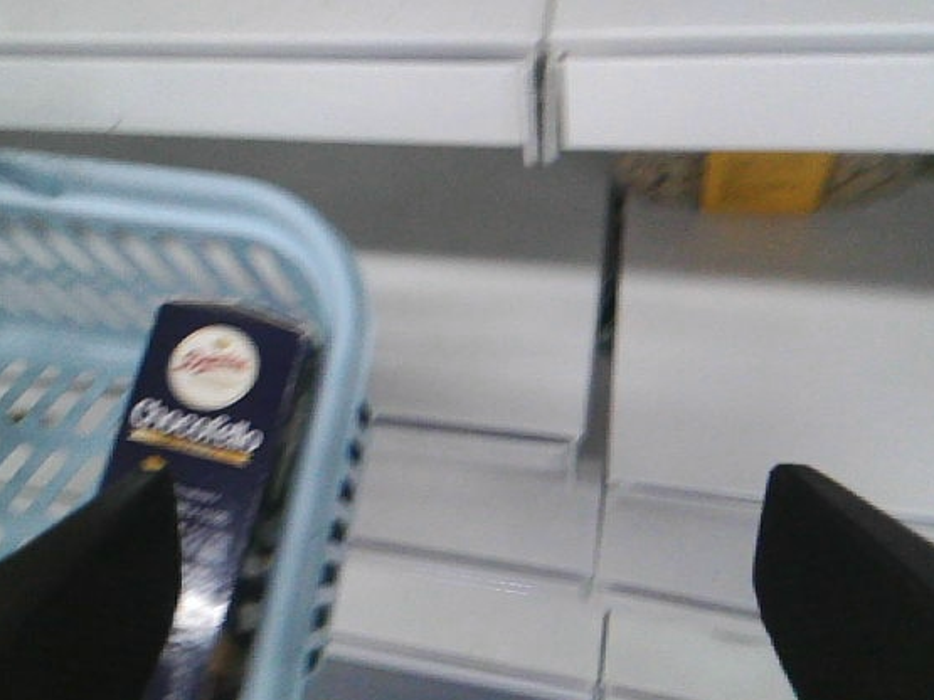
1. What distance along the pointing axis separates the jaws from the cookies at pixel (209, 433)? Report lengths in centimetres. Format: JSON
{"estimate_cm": 10}
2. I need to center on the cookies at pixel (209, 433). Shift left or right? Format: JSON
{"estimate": "left"}
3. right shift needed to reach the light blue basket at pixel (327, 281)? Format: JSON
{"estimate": false}
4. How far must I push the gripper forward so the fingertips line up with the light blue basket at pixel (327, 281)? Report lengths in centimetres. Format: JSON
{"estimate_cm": 14}
